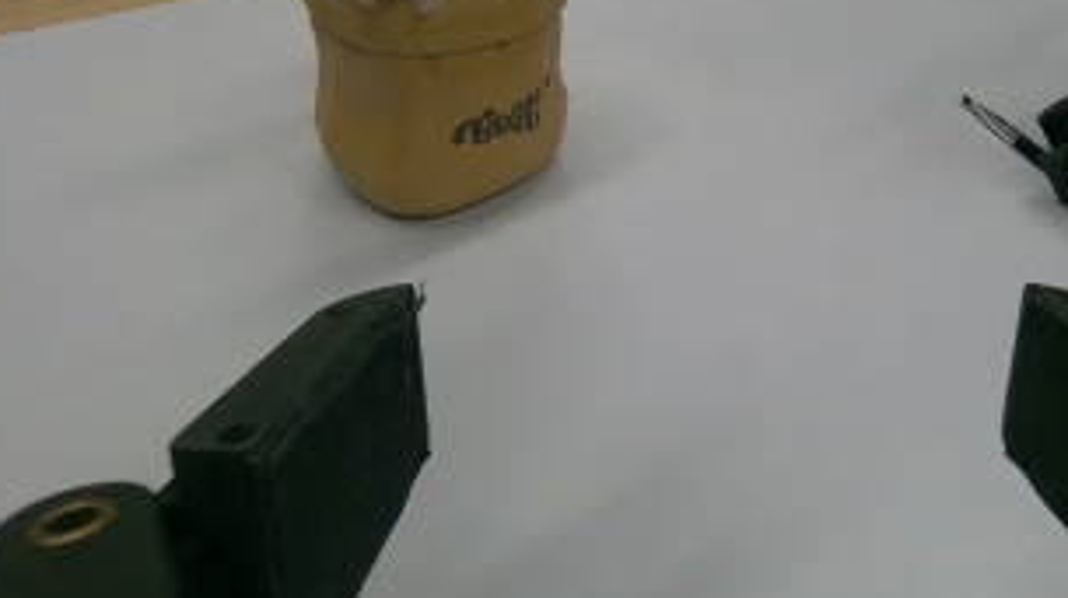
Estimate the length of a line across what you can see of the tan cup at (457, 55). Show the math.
Physical span ≈ 7.3 cm
Opposite edges: (321, 70), (558, 45)
Apparent span = √((558 - 321)² + (70 - 45)²) = 238 px
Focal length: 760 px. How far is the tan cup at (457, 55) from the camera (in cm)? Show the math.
Distance = focal length × physical span / apparent span = 760 × 7.3 / 238 = 23.3 cm
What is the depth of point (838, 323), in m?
0.238
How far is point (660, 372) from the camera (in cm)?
21.8
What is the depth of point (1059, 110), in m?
0.300
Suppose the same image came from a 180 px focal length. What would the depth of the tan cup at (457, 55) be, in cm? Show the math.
Distance = focal length × physical span / apparent span = 180 × 7.3 / 238 = 5.5 cm
